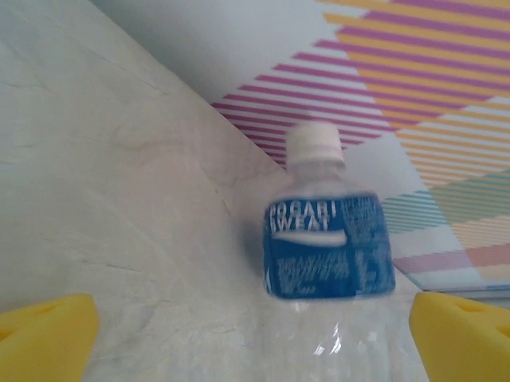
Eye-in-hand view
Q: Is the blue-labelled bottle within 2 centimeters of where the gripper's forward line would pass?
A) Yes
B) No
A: B) No
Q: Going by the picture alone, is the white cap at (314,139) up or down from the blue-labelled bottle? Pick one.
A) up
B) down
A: A) up
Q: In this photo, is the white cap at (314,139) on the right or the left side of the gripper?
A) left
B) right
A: B) right
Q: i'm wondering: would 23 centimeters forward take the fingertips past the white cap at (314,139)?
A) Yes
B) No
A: A) Yes
